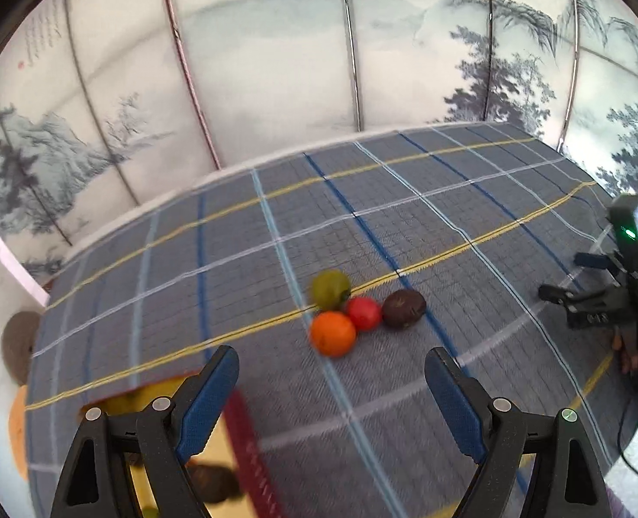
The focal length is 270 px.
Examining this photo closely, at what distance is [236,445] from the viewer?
0.134 meters

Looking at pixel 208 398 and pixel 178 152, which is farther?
pixel 178 152

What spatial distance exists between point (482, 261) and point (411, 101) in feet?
2.457

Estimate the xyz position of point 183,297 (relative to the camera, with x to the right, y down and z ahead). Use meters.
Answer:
(-0.161, 0.043, 0.285)

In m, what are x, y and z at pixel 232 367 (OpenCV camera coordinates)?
(-0.037, 0.045, 0.102)

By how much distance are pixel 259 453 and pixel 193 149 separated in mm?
869

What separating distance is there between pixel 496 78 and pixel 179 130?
1105 millimetres

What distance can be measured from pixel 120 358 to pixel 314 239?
28.1 cm

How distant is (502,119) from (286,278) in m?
1.052

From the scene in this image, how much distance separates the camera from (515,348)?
0.604 ft

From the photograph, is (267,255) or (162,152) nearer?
(267,255)

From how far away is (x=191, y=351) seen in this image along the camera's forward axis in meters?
0.235

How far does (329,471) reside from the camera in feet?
0.488

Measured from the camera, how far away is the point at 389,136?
1.652 feet

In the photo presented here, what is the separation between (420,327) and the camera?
219mm

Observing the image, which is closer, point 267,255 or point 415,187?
point 267,255

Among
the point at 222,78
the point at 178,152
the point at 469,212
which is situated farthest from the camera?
the point at 178,152

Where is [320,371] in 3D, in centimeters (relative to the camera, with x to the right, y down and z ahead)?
(0.1, 9.3, 20.6)

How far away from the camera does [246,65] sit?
59.7 cm

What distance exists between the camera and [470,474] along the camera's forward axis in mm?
124

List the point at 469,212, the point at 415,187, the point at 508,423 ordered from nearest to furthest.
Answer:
the point at 508,423, the point at 469,212, the point at 415,187

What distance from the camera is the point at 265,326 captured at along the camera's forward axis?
0.801 feet

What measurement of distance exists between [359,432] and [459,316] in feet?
0.451
